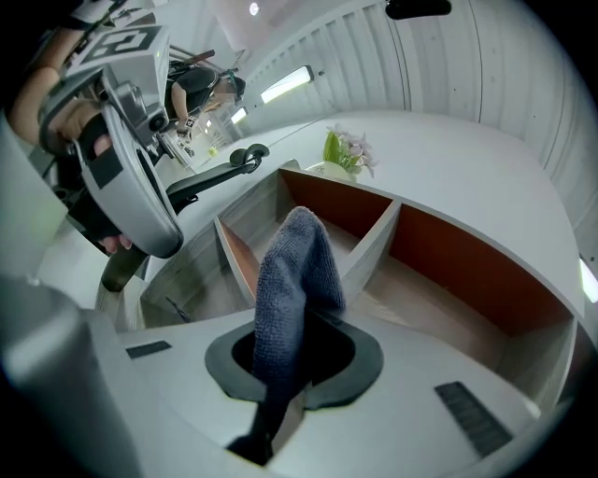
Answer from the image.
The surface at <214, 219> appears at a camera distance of 30.9 cm.
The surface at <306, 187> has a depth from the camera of 31.8 cm.
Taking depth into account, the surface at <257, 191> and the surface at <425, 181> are 46.8 cm apart.
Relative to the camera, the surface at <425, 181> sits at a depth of 30.5 cm.
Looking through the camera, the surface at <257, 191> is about 35.5 cm away.
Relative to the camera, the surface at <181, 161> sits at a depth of 76.4 cm.
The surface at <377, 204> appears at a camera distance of 18.8 cm.
